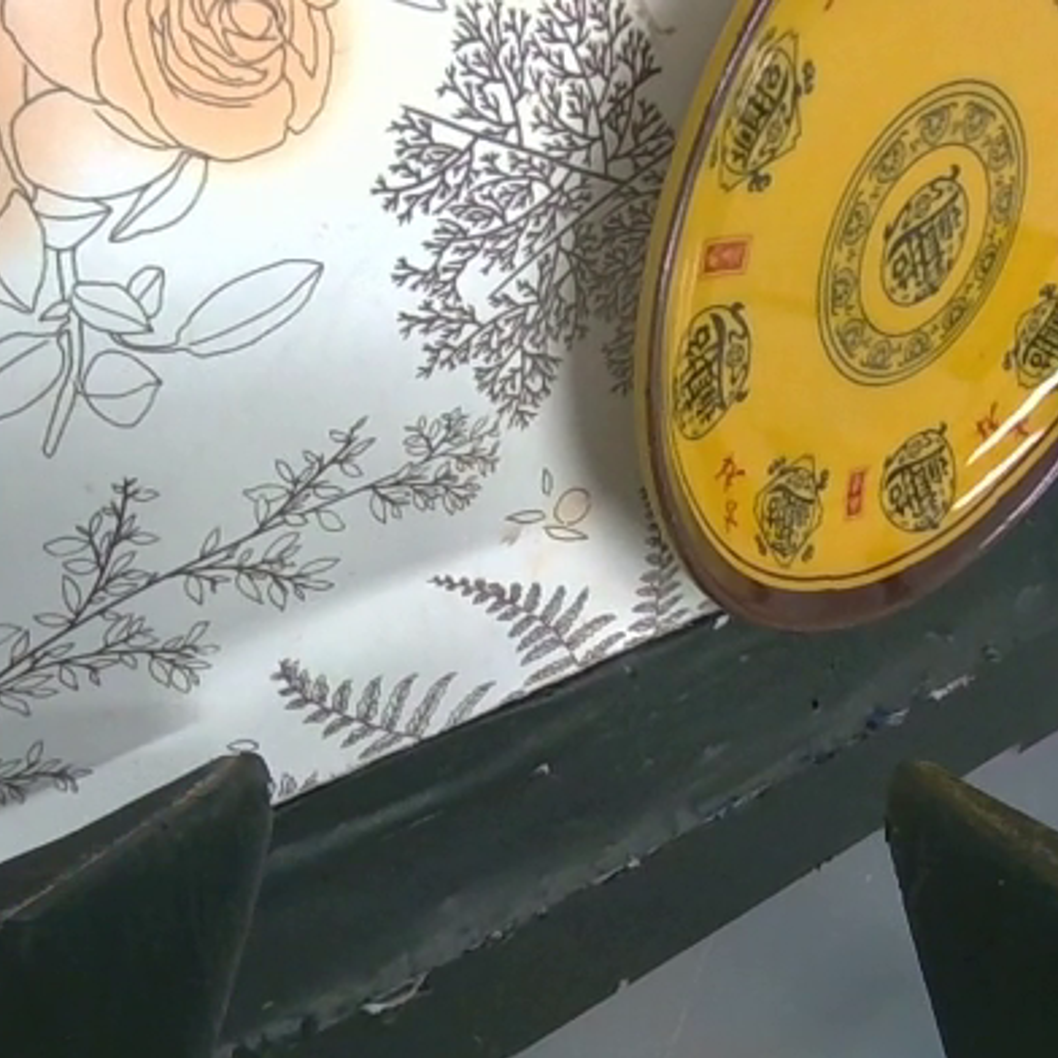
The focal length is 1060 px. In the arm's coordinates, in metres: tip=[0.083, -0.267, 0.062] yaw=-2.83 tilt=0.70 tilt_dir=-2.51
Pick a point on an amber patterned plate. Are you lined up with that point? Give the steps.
Amber patterned plate: pixel (927, 222)
Spot straight below the gripper: (408, 630)
Error right in the picture ≈ 0.110 m
Error up in the picture ≈ 0.049 m
Picture right, in the arm's axes = (cos(yaw), sin(yaw)) = (cos(-2.83), sin(-2.83)) = (-0.952, -0.307)
Picture up, in the arm's axes = (-sin(yaw), cos(yaw)) = (0.307, -0.952)
Move = error right × picture right + error up × picture up = 0.110 × (-0.952, -0.307) + 0.049 × (0.307, -0.952) = (-0.090, -0.080) m
New position = tip + move = (0.083, -0.267) + (-0.090, -0.080) = (-0.007, -0.347) m
Distance to move = √((-0.090)² + (-0.080)²) = 0.120 m
Lined up (within 0.02 m)? 0.120 ≥ 0.02, so no
